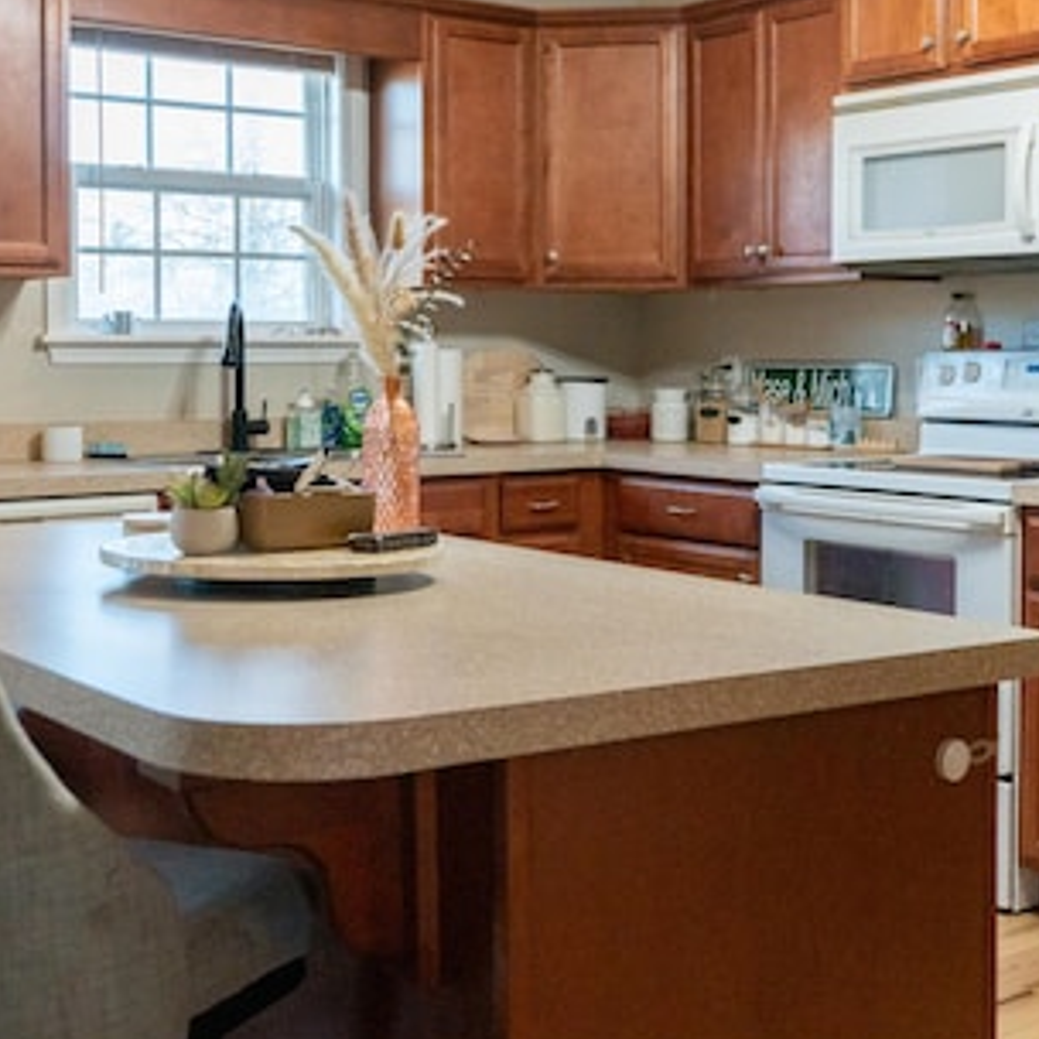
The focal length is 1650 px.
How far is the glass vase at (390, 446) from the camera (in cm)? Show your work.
Edges: (388, 376), (392, 533)
True span ≈ 20.1 cm
Span in pixels = √((392 - 388)² + (533 - 376)²) = 157 px
Distance from the camera = focal length × true span / span in pixels = 1650 × 20.1 / 157 = 211.2 cm
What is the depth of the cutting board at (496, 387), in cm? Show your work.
Edges: (501, 343), (501, 443)
True span ≈ 30.2 cm
Span in pixels = 443 - 343 = 100 px
Distance from the camera = focal length × true span / span in pixels = 1650 × 30.2 / 100 = 498.3 cm
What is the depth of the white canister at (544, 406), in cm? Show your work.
Edges: (541, 369), (541, 443)
True span ≈ 22.0 cm
Span in pixels = 443 - 369 = 74 px
Distance from the camera = focal length × true span / span in pixels = 1650 × 22.0 / 74 = 490.5 cm
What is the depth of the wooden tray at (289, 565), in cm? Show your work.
Edges: (97, 555), (424, 570)
True span ≈ 37.5 cm
Span in pixels = √((424 - 97)² + (570 - 555)²) = 327 px
Distance from the camera = focal length × true span / span in pixels = 1650 × 37.5 / 327 = 189.2 cm
